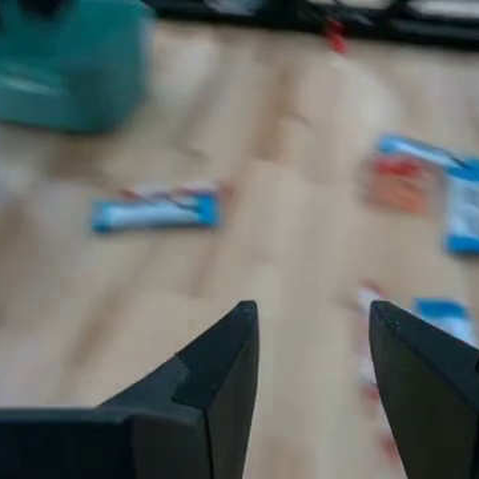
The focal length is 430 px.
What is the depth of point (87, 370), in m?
0.257
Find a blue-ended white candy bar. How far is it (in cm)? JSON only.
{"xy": [190, 210], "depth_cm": 33.5}
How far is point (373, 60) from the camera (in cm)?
53.2
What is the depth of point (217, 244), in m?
0.326
